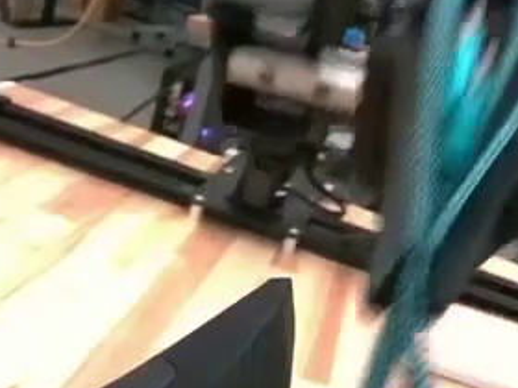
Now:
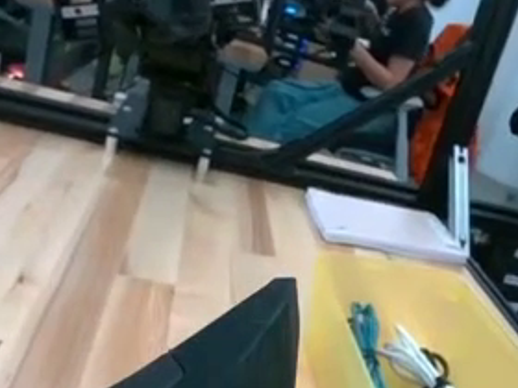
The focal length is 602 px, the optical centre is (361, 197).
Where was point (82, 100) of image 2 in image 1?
[191, 155]
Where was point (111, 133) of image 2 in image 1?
[197, 201]
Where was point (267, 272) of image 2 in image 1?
out of view
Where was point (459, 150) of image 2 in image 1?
out of view
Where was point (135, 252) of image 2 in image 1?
hidden
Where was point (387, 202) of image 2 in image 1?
[498, 313]
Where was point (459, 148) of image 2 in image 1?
out of view
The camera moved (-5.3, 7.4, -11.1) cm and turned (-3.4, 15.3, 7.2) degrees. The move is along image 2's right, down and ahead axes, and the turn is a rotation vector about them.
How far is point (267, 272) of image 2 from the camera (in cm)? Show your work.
In image 1: out of view, so can't triangulate
Depth by eye ≈ 53.7 cm
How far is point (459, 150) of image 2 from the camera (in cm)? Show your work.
In image 1: out of view, so can't triangulate
Depth by eye ≈ 81.3 cm
